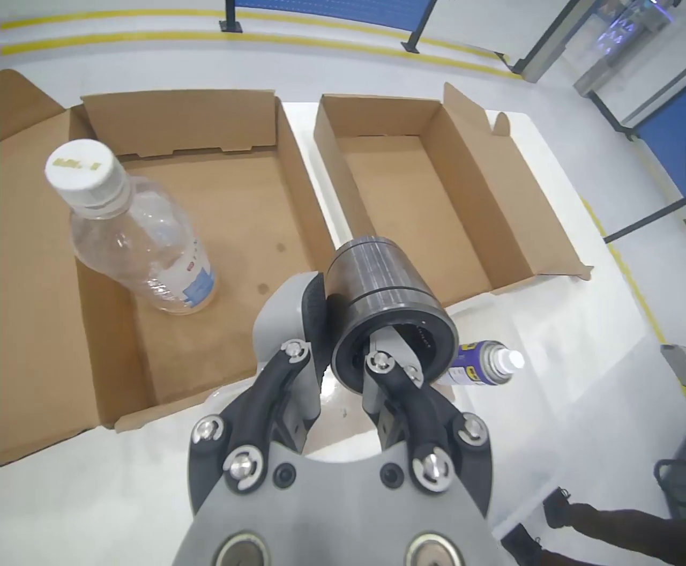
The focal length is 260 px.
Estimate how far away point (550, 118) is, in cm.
229.9
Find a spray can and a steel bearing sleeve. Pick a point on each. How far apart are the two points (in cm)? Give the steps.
Spray can: pixel (482, 365), depth ≈ 24.0 cm
Steel bearing sleeve: pixel (383, 290), depth ≈ 11.2 cm
Gap across the image ≈ 13.7 cm
Depth gap = 24.0 - 11.2 = 12.8 cm
Straight-line distance = sqrt(gap across the image^2 + depth gap^2) = sqrt(13.7^2 + 12.8^2) = 18.7 cm
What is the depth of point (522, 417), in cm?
27.2
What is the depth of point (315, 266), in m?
0.319
